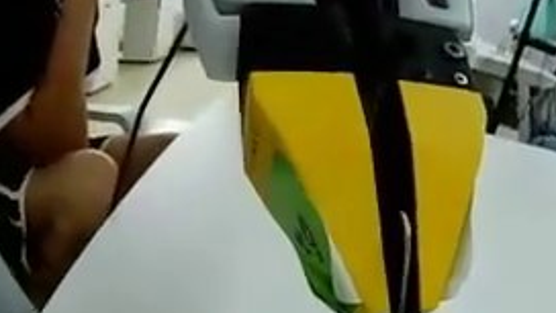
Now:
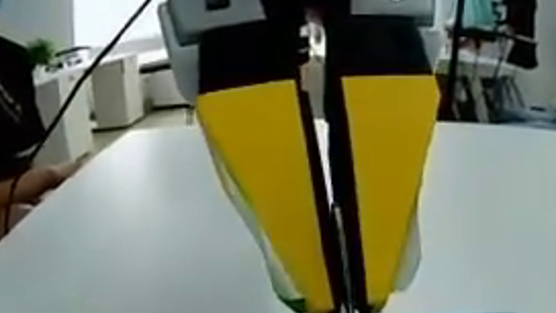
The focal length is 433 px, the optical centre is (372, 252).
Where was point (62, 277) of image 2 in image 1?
[239, 293]
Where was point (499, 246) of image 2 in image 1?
out of view
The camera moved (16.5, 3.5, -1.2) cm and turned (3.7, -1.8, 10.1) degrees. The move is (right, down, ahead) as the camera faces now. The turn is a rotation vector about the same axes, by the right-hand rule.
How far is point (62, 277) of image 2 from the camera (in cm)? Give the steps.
Match in image 1: (239, 293)
Lens distortion: too large to triangulate
Depth by eye: about 26.1 cm
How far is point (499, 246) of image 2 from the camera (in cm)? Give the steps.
Match in image 1: out of view, so can't triangulate
Depth by eye: about 32.9 cm
